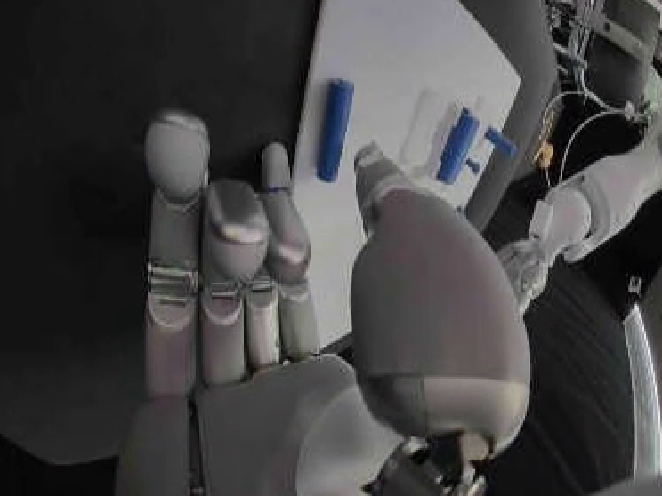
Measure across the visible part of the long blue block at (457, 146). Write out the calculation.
Physical size ≈ 6.0 cm
Opposite edges: (443, 182), (471, 113)
Size in pixels = √((471 - 443)² + (182 - 113)²) = 74 px
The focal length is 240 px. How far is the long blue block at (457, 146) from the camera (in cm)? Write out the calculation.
Depth = focal length · physical size / size in pixels = 240 · 6.0 / 74 = 19.5 cm
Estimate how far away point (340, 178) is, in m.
0.18
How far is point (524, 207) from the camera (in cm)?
209.4
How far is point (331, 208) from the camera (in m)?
0.19
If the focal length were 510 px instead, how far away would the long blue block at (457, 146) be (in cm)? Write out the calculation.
Depth = focal length · physical size / size in pixels = 510 · 6.0 / 74 = 41.4 cm
